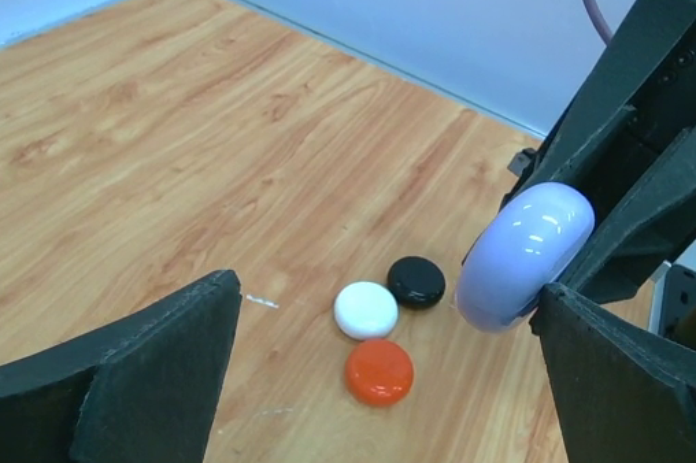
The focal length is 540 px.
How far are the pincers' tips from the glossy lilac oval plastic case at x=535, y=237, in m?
0.043
